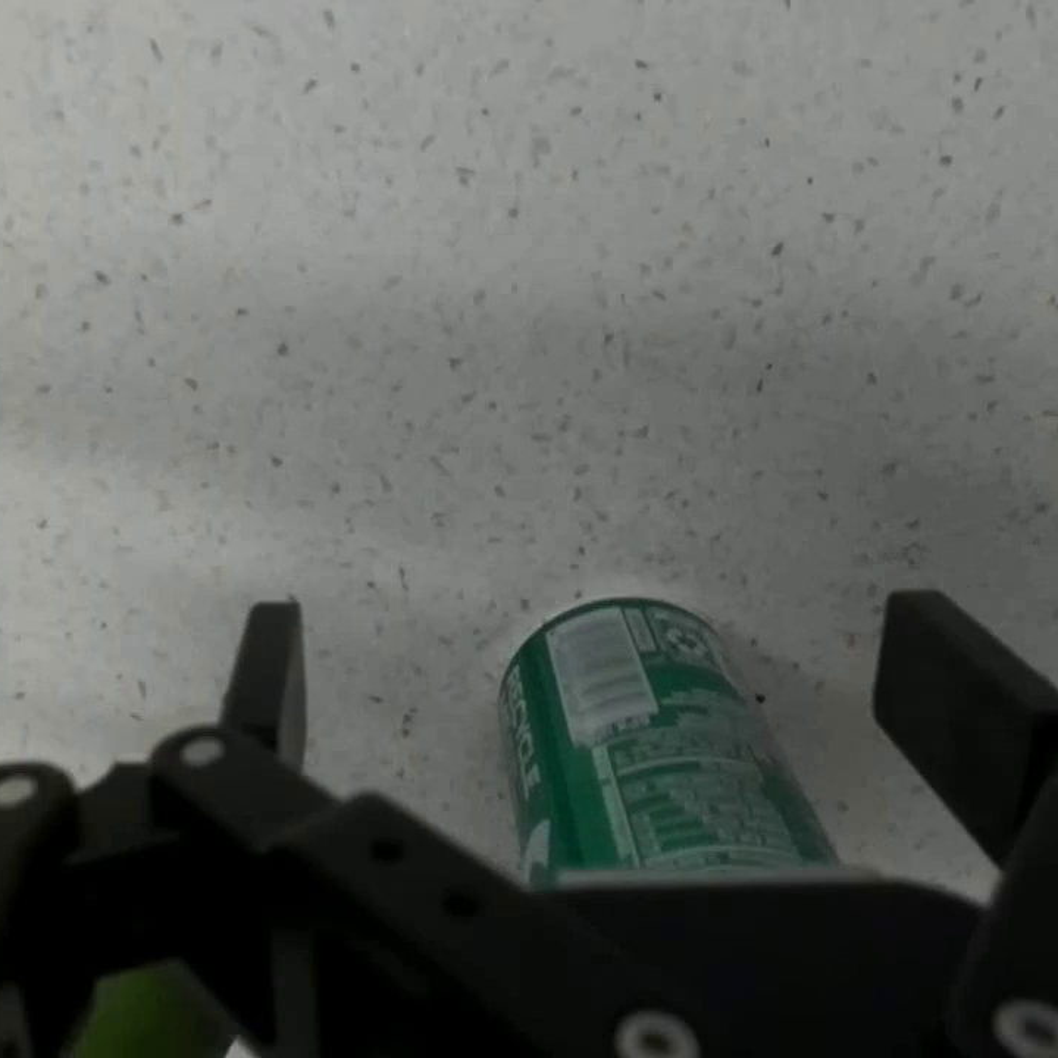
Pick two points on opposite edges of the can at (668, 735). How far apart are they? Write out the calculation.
Physical size ≈ 5.4 cm
Edge pixels: (506, 744), (770, 731)
Size in the image = √((770 − 506)² + (744 − 731)²) = 264 px
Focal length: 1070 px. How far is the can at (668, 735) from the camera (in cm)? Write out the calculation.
Depth = focal length × physical size ÷ size in the image = 1070 × 5.4 ÷ 264 = 21.9 cm
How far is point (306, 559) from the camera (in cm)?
24.7
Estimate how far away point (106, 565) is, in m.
0.247
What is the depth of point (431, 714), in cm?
26.6
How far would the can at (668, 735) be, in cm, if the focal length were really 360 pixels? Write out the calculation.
Depth = focal length × physical size ÷ size in the image = 360 × 5.4 ÷ 264 = 7.4 cm
